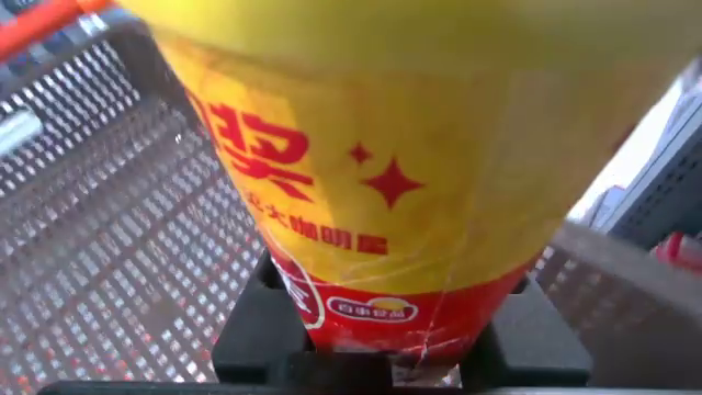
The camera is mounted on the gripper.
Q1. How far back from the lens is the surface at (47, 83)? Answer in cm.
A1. Around 34.9 centimetres.

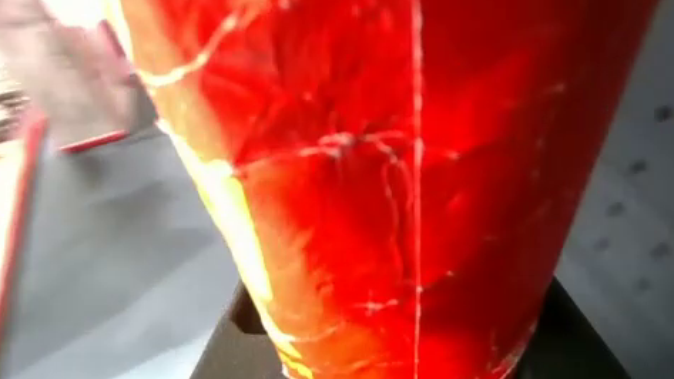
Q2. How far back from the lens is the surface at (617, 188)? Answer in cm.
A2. Around 17.4 centimetres.

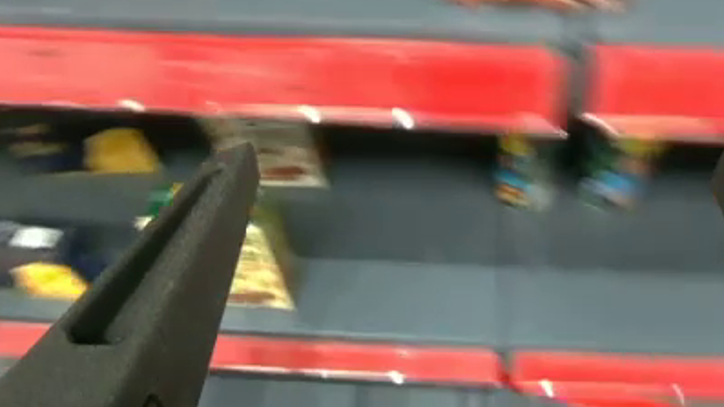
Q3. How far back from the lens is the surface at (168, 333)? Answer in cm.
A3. Around 8.9 centimetres.

